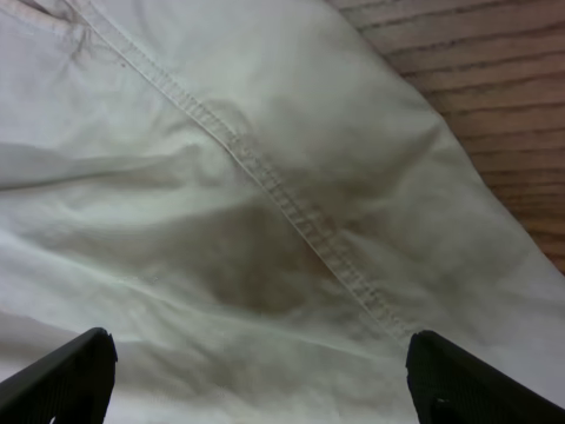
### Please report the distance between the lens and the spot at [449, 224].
18.1 centimeters

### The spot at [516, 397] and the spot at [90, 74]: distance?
20.4 centimeters

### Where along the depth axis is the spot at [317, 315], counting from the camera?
20.4 centimeters

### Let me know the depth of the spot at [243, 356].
22.2 centimeters

